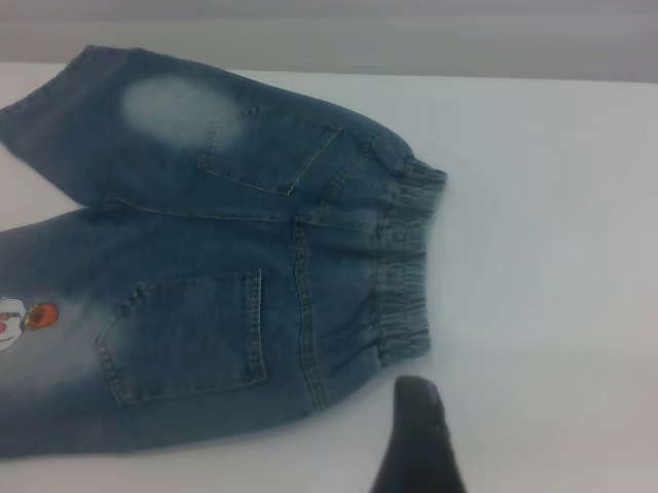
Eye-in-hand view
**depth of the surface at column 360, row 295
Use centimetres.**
around 52.0 cm

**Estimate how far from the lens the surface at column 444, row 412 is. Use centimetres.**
around 45.3 cm

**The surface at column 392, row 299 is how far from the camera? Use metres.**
around 0.515 m

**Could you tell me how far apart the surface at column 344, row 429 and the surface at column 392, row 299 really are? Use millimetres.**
around 114 mm

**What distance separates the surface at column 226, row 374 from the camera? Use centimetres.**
around 48.3 cm

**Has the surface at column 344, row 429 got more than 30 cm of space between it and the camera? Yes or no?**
yes

